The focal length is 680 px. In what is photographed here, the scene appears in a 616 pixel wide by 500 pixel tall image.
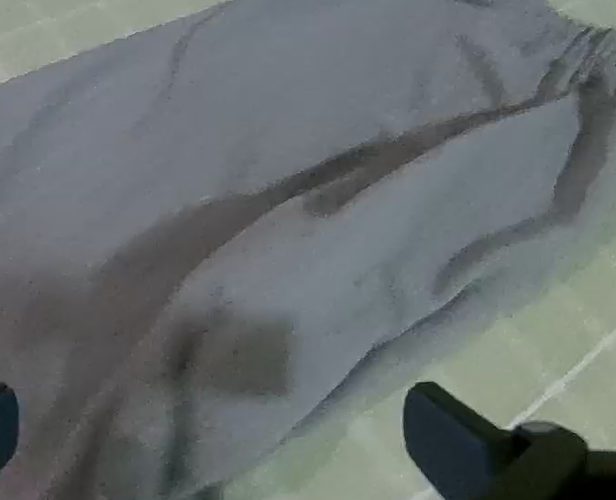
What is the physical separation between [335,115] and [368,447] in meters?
0.163

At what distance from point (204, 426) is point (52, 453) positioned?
0.056 meters

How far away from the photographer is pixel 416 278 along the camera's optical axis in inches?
9.88

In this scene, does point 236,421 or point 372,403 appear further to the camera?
point 372,403

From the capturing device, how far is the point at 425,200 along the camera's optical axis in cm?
26.0

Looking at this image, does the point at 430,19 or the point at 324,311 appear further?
the point at 430,19

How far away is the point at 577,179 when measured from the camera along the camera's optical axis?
0.974ft

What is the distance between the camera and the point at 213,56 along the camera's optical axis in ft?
1.102

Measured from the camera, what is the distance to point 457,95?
13.05 inches

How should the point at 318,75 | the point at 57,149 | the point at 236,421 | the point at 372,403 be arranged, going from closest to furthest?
1. the point at 236,421
2. the point at 372,403
3. the point at 57,149
4. the point at 318,75

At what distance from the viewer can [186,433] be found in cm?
18.5

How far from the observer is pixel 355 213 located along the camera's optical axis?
0.240 m

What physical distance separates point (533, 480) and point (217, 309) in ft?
0.444

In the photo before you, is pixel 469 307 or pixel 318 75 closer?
pixel 469 307

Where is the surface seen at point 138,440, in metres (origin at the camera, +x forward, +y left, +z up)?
(0.176, 0.045, -0.052)

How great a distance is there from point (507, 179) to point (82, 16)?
256mm

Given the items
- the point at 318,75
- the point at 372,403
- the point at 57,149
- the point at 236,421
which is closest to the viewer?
the point at 236,421

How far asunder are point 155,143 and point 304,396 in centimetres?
14.5

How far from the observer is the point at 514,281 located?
0.913ft

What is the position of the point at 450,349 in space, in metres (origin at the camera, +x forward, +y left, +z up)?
(0.258, -0.055, -0.038)

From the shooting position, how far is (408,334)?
0.834 ft

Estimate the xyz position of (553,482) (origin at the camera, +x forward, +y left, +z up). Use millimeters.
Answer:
(78, -31, -29)

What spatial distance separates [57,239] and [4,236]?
2.3 cm
